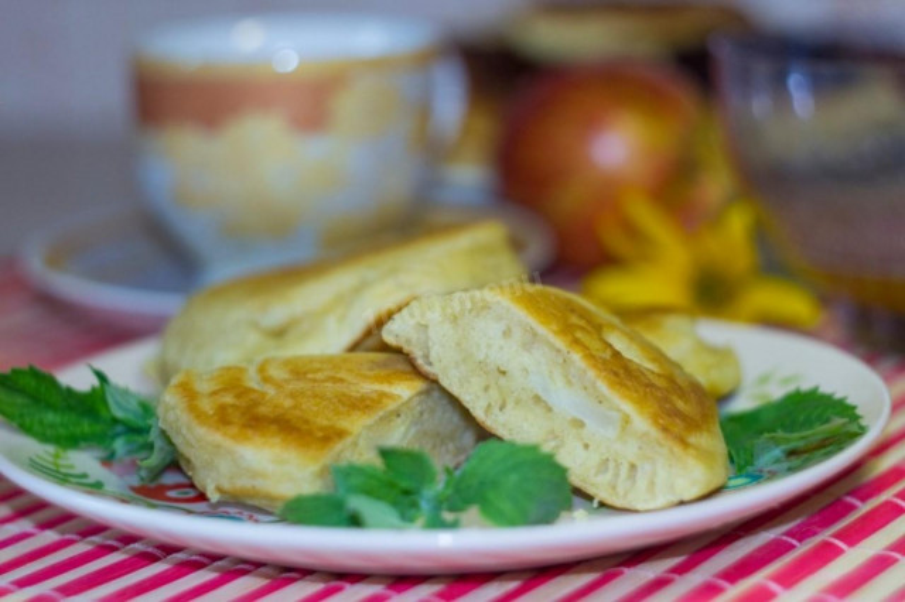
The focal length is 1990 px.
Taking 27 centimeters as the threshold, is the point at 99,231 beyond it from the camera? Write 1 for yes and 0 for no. 1
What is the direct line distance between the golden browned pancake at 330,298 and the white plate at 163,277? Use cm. 16.4
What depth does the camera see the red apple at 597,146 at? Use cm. 64.3
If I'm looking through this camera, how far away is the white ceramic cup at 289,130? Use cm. 58.2
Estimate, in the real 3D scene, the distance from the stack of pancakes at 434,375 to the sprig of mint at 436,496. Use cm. 3.1
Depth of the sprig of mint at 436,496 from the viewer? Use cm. 39.8
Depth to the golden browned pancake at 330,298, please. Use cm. 46.5
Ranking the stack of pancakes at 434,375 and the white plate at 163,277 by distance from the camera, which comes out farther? white plate
